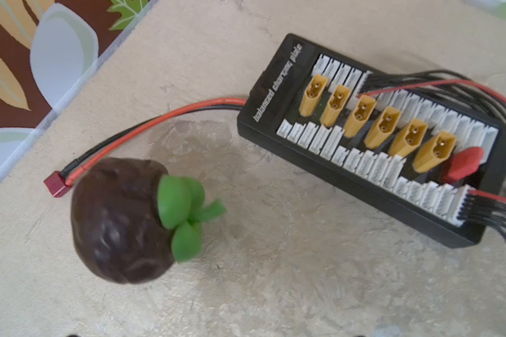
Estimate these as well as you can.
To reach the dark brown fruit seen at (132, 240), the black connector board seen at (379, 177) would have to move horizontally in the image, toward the left.
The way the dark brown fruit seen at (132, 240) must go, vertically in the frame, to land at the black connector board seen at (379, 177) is up.
